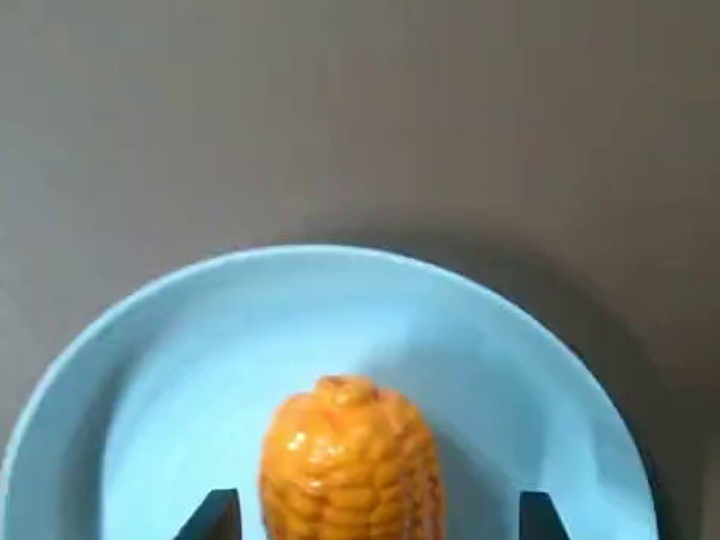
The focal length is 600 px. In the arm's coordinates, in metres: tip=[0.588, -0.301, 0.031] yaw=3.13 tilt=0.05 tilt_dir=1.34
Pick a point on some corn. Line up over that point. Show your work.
Corn: at (351, 513)
Spot straight below the gripper: (383, 506)
Offset right in the image ≈ -0.006 m
Offset up in the image ≈ 0.009 m
Image right, in the arm's axes = (cos(yaw), sin(yaw)) = (cos(3.13), sin(3.13)) = (-1.000, 0.012)
Image up, in the arm's axes = (-sin(yaw), cos(yaw)) = (-0.012, -1.000)
Move = offset right × image right + offset up × image up = -0.006 × (-1.000, 0.012) + 0.009 × (-0.012, -1.000) = (0.006, -0.009) m
New position = tip + move = (0.588, -0.301) + (0.006, -0.009) = (0.594, -0.310) m
Distance to move = √(0.006² + (-0.009)²) = 0.011 m
Lined up already (within 0.02 m)? 0.011 < 0.02, so yes
